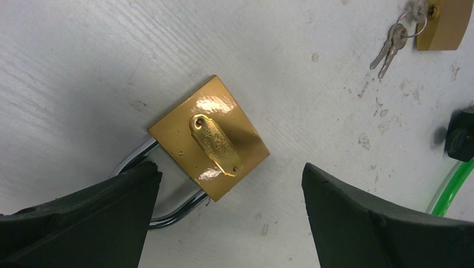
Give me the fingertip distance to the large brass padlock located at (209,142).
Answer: Measured from the fingertips, the large brass padlock located at (209,142) is 1.7 centimeters away.
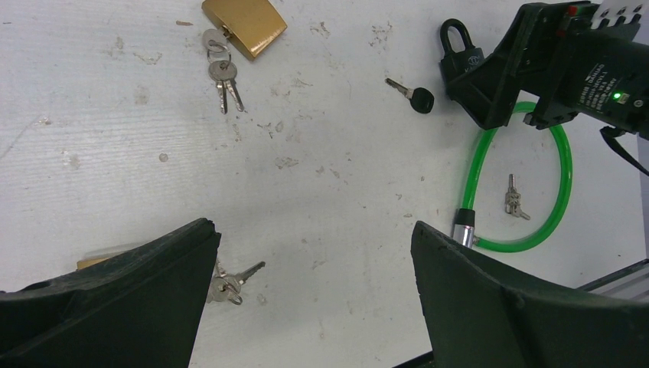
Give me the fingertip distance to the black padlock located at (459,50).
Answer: Measured from the fingertips, the black padlock located at (459,50) is 34.8 centimeters away.
